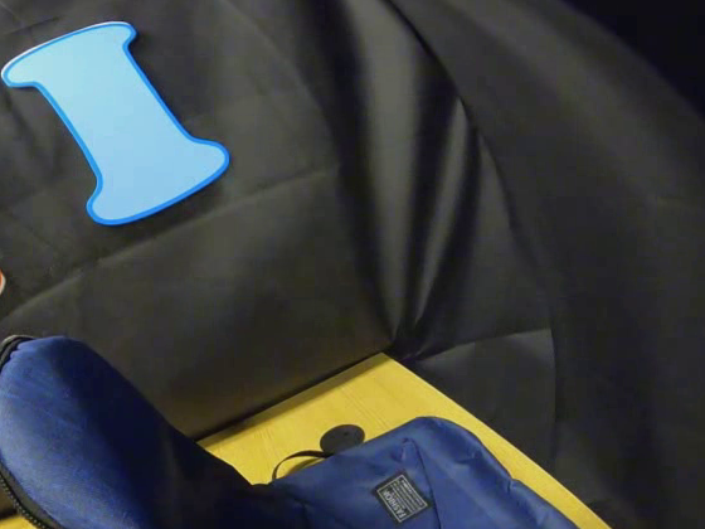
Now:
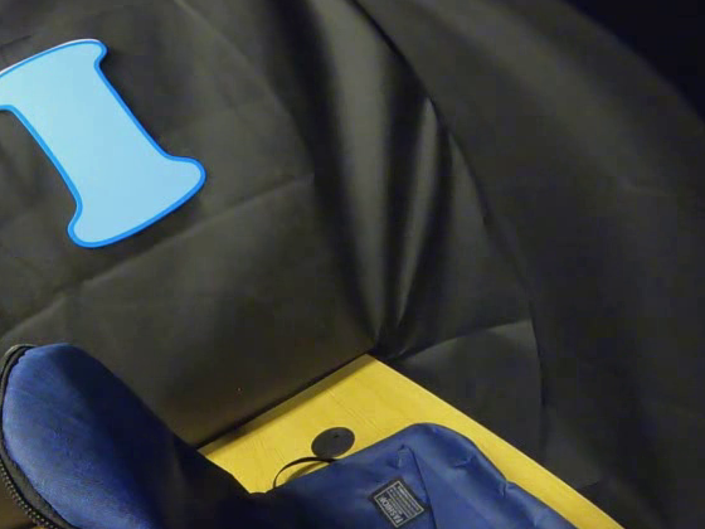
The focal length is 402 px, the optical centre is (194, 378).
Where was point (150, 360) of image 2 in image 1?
[161, 344]
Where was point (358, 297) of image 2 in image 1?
[377, 294]
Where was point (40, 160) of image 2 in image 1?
[63, 137]
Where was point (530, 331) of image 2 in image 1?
[549, 341]
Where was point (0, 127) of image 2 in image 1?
[25, 104]
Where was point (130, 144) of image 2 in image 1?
[155, 125]
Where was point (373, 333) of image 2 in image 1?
[390, 332]
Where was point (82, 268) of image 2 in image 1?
[98, 246]
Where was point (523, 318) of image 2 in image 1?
[542, 326]
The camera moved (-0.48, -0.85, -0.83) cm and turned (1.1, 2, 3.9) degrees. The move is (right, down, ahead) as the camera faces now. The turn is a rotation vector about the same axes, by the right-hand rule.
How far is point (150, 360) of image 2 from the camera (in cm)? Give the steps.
Match in image 1: (161, 344)
Lens distortion: small
Corrected for the turn = (161, 344) rotated by (-1.1, -2, -3.9) degrees = (145, 354)
Disparity in y = 354 − 360 = -6 px, too small to triangulate
Depth by eye ≈ 44.9 cm
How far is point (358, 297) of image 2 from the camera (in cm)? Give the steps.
Match in image 1: (377, 294)
Lens distortion: too large to triangulate
Depth by eye ≈ 48.4 cm
